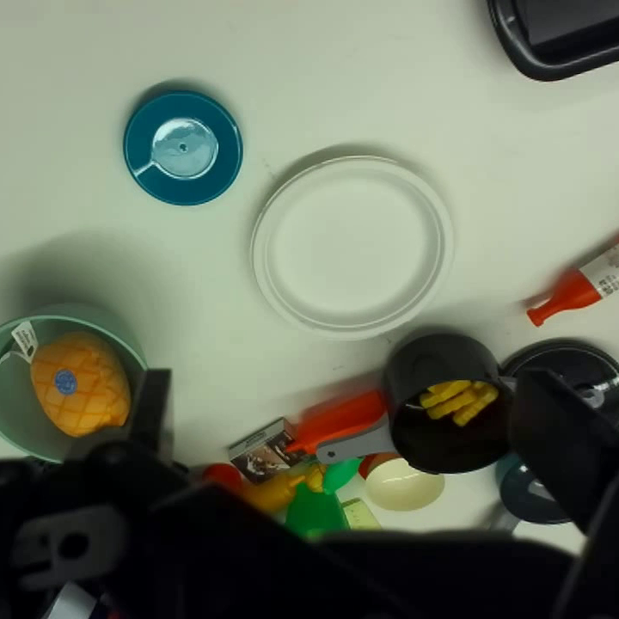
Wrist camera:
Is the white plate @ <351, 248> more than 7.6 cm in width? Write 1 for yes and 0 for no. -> 1
